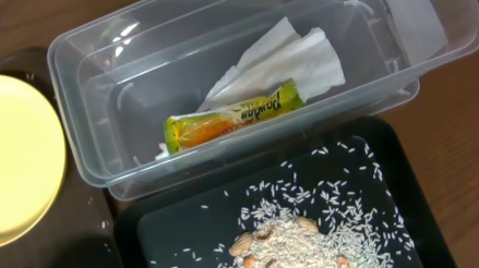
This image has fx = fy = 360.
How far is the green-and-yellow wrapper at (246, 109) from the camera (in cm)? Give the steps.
Actual span: about 13.2 cm
Edge pixels: (164, 137), (297, 93)
Span in the image = sqrt((297 - 164)^2 + (137 - 93)^2) = 140 px
Distance from the camera = focal length * actual span / span in the image = 360 * 13.2 / 140 = 33.9 cm
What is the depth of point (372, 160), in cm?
34.3
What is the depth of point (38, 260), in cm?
36.9
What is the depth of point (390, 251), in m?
0.33
